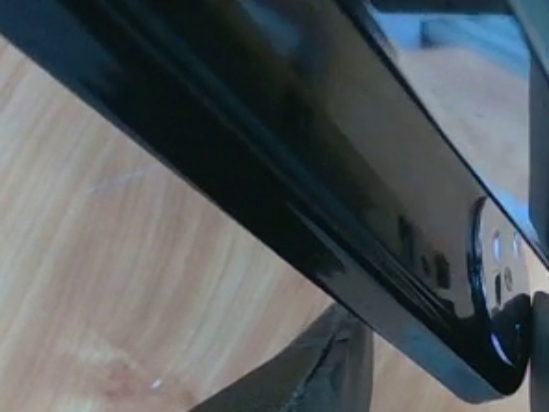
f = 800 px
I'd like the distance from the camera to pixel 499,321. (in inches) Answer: 4.8 in
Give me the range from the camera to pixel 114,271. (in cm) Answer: 21.8 cm
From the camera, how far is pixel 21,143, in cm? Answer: 21.9 cm
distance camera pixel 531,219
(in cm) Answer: 10.3 cm
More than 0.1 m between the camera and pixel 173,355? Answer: yes
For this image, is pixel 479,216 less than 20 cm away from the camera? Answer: yes
